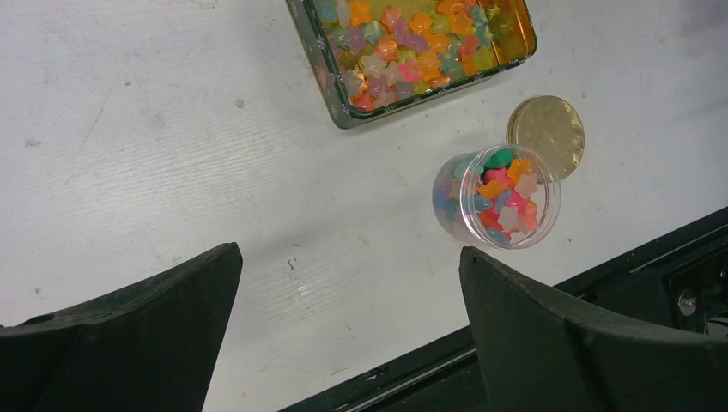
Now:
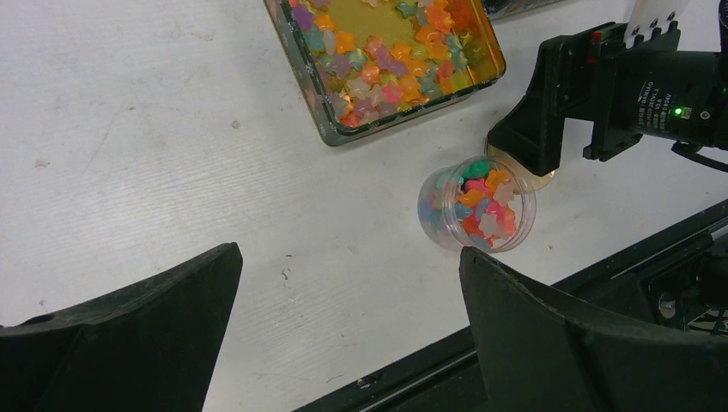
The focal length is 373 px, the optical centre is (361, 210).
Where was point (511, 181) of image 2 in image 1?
[534, 171]
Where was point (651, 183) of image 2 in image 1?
[680, 173]
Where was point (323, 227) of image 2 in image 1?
[332, 216]
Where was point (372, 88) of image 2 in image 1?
[388, 66]
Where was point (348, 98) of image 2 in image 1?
[362, 76]
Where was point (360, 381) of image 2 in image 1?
[366, 373]
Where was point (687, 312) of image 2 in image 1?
[707, 310]
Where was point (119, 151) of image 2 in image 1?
[115, 131]
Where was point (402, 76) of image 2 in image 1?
[421, 53]
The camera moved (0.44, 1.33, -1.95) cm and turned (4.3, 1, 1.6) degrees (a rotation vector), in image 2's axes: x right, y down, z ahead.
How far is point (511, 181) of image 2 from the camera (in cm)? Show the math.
Match in image 1: (534, 171)
Lens distortion: small
Without the rotation = (534, 171) rotated by (-4.3, -1, -1.6) degrees = (524, 195)
Disparity in y = 195 - 181 = 14 px
Pixels from centre = 195 - 210 = -15 px
Depth = (focal length × move down - pixels from centre × move ahead) / disparity = (373 × 1.33 - (-15) × (-1.95)) / 14 = (496.09 - 29.25) / 14 = 466.84 / 14 = 33.3 cm
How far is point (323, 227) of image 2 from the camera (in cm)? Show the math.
Match in image 1: (332, 216)
Lens distortion: small
Without the rotation = (332, 216) rotated by (-4.3, -1, -1.6) degrees = (326, 245)
Disparity in y = 245 - 227 = 18 px
Pixels from centre = 245 - 210 = 35 px
Depth = (focal length × move down - pixels from centre × move ahead) / disparity = (373 × 1.33 - 35 × (-1.95)) / 18 = (496.09 - (-68.25)) / 18 = 564.34 / 18 = 31.4 cm
